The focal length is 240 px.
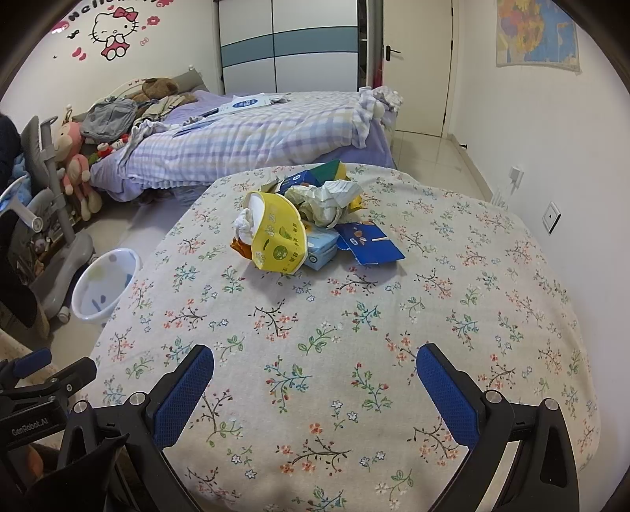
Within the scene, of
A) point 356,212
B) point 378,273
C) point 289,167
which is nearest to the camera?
point 378,273

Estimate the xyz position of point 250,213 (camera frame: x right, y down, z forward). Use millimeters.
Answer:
(-76, -73, 263)

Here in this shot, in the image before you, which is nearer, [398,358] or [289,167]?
[398,358]

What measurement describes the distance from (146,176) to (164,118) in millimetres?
673

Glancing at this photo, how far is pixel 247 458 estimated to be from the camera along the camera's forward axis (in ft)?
0.523

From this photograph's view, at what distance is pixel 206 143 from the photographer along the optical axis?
0.633 meters

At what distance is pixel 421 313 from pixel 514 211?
99.6 cm

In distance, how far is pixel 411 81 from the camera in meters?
1.790

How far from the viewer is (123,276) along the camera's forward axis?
430 mm

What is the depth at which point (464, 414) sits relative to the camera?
0.203 feet

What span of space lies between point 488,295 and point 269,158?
57.1 centimetres

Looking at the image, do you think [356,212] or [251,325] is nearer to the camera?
[251,325]

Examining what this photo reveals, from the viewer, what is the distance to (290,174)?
49.4 cm

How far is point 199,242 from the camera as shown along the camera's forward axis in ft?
1.198

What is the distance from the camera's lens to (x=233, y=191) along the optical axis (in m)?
0.479

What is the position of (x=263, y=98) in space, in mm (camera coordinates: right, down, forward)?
(-256, -849, 905)

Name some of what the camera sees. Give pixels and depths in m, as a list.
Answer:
- big flower-print tablecloth (354,315): 0.264 m
- yellow paper tub (280,236): 0.260 m
- checked quilt (244,138): 0.593 m

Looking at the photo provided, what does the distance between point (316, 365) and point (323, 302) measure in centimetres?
7.8
